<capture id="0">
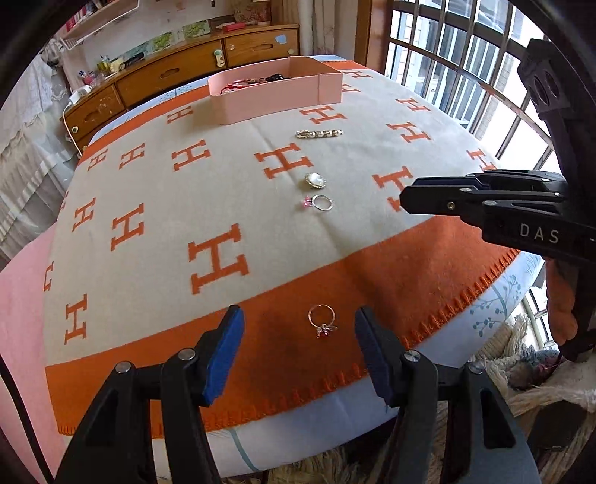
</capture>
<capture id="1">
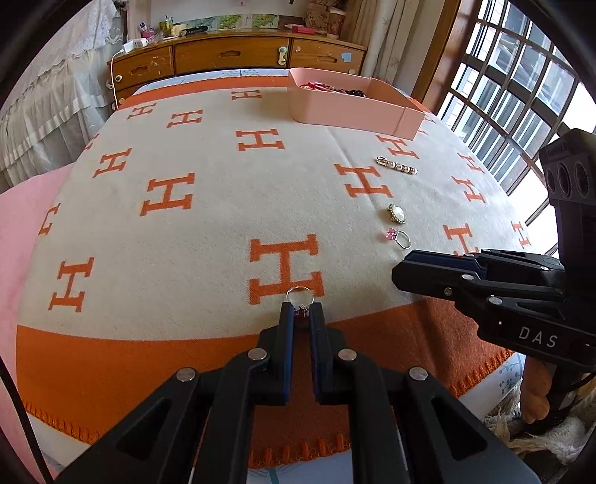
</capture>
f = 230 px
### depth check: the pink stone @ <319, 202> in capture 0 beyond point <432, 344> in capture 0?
Yep.

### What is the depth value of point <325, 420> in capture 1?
98 mm.

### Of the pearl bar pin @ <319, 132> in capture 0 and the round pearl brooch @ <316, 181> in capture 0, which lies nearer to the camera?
The round pearl brooch.

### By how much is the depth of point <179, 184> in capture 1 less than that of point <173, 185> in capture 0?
35 mm.

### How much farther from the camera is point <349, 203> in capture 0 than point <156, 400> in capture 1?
134 mm.

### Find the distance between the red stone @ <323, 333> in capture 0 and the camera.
137 mm.

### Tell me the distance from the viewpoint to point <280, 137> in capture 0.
233 mm.

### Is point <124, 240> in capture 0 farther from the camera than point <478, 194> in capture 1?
Nope.

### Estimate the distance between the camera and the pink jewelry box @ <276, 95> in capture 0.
243 mm.

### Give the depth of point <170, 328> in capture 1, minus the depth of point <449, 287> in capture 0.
-31 mm.

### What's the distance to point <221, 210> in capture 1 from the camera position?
161 mm.

